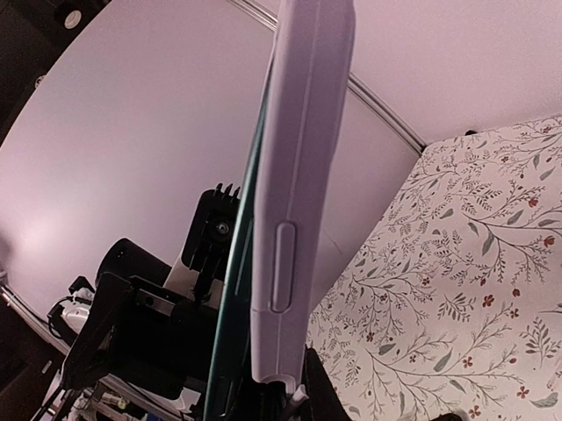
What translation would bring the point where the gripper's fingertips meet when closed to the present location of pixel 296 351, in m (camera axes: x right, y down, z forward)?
(0.002, -0.021, -0.033)

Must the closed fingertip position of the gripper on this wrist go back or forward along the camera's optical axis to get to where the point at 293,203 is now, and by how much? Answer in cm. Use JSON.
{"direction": "back", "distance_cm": 4.3}

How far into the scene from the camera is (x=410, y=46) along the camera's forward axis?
1.581 ft

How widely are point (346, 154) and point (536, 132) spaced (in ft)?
1.493

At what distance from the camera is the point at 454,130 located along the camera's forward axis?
602 millimetres

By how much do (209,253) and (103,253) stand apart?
611mm

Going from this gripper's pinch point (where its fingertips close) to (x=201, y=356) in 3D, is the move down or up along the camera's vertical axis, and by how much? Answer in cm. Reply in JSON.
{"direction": "down", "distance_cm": 4.2}

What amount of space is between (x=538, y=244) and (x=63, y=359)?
3.935ft

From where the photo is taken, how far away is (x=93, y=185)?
62.1cm

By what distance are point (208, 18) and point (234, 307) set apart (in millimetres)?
795

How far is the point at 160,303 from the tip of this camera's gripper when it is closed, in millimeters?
117

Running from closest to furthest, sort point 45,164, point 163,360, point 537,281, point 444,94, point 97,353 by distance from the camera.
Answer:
point 97,353 → point 163,360 → point 537,281 → point 444,94 → point 45,164

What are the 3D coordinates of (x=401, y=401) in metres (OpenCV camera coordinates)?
(0.148, 0.239, 0.299)

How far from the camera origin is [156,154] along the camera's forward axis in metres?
0.648

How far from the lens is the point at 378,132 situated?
2.451ft

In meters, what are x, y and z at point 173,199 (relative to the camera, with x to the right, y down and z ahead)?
(-0.252, -0.022, 0.661)

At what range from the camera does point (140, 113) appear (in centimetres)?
63.4

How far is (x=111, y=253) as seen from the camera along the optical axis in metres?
0.235

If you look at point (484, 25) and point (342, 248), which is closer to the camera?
point (484, 25)

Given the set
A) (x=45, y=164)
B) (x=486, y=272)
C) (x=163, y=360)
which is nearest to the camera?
(x=163, y=360)

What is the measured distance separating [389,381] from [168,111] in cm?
69.3

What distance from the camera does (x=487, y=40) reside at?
1.124ft

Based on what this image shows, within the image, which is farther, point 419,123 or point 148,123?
point 419,123

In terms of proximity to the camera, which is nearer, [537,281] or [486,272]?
[537,281]

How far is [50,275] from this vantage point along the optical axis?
604 millimetres

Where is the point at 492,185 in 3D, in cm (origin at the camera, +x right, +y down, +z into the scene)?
(33.8, -3.8, 40.1)

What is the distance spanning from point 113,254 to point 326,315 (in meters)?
0.476
